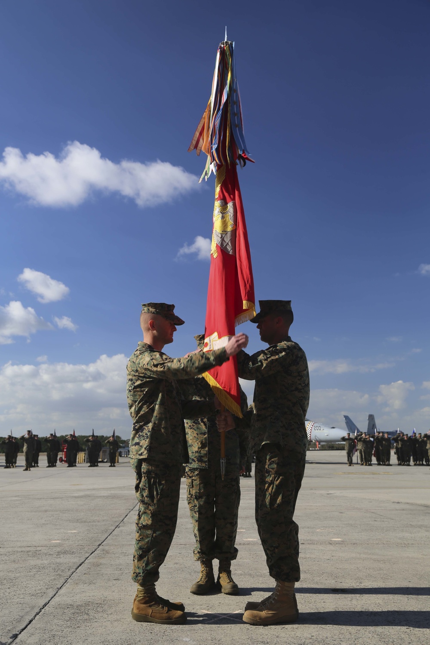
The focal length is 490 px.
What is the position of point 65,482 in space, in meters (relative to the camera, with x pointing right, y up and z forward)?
(-4.55, -4.85, 15.02)

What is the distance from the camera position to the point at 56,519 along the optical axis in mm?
7371

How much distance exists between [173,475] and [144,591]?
2.44ft

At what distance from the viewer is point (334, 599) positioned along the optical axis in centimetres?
356

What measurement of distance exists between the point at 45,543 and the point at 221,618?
123 inches

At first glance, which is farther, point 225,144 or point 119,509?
point 119,509

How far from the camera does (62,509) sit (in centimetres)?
847

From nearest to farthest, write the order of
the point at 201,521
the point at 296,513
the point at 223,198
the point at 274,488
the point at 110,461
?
the point at 274,488 → the point at 201,521 → the point at 223,198 → the point at 296,513 → the point at 110,461

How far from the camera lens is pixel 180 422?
3.53 meters

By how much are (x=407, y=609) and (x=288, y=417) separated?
1.48m

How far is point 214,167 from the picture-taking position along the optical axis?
5195 mm

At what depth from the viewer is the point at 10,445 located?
26047mm

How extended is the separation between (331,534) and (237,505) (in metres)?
2.53

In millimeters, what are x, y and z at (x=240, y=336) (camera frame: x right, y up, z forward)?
(161, -87, 3162)

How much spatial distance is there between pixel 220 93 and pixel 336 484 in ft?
38.4

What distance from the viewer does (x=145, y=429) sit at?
3.42 metres

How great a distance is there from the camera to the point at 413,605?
3398mm

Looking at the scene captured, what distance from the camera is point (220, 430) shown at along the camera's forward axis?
391 cm

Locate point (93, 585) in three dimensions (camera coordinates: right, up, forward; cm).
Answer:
(-96, -207, 388)

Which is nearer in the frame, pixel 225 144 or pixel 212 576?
pixel 212 576

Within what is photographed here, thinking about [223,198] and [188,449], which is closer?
[188,449]

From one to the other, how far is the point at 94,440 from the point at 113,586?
23.9 m

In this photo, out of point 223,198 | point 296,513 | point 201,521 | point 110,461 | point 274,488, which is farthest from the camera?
point 110,461
